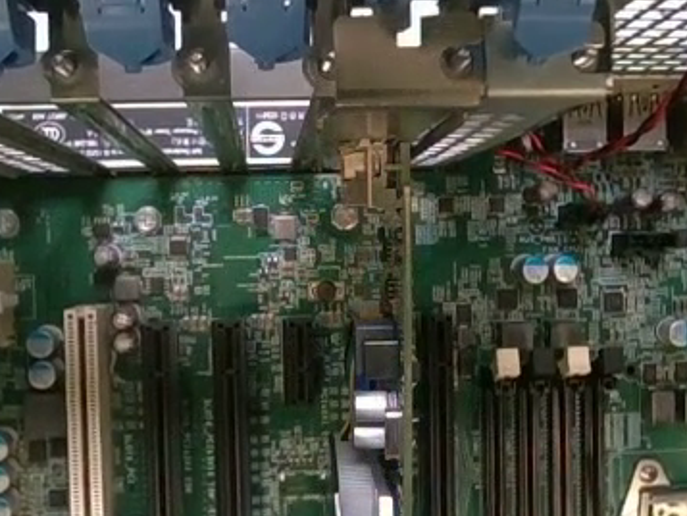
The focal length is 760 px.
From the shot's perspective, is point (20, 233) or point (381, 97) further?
point (20, 233)

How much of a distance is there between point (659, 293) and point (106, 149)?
0.558 ft

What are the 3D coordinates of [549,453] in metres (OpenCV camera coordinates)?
(0.063, 0.060, 0.234)

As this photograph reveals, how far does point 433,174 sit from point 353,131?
0.092m

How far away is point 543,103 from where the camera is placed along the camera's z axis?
12.8 cm

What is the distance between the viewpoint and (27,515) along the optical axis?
0.713 ft

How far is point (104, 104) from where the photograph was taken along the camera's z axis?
0.121 meters

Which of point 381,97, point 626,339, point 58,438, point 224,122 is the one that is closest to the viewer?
point 381,97

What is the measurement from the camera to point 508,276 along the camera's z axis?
0.769 ft

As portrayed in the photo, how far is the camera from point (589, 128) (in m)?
0.220

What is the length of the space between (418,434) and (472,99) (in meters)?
0.132

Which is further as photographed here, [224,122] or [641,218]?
[641,218]

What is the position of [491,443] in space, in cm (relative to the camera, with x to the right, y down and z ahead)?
(4.5, 5.7, 23.3)

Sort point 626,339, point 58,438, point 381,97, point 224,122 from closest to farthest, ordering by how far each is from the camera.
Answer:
point 381,97 < point 224,122 < point 58,438 < point 626,339

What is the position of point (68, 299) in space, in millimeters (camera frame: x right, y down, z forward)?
(-82, 12, 222)

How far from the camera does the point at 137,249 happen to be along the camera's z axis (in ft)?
0.734

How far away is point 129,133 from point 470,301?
0.121 m

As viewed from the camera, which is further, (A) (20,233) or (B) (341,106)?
(A) (20,233)

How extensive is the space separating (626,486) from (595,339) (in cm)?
4.7

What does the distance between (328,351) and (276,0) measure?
0.459 ft

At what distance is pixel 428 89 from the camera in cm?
12.1

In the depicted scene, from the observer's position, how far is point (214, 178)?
0.741 feet

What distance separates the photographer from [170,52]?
0.110 m
